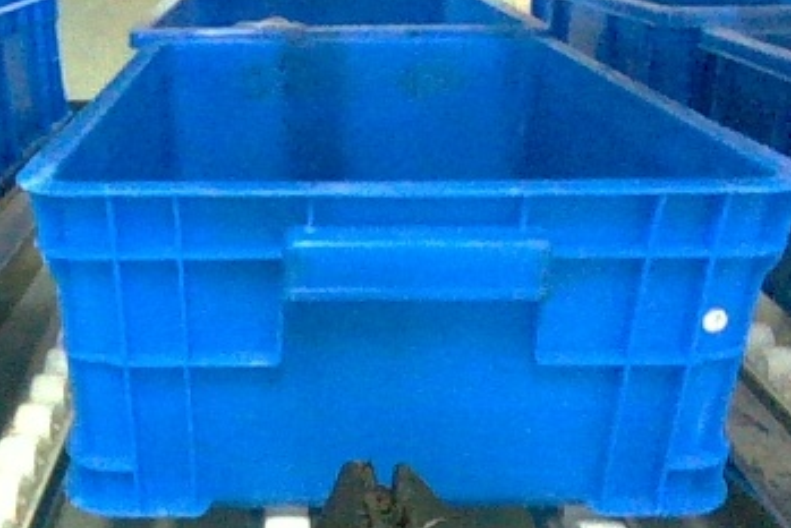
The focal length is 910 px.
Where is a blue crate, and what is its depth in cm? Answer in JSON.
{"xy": [461, 257], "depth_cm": 35.1}
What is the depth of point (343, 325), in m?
0.38
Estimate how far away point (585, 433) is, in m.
0.41
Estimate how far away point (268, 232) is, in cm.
35.8
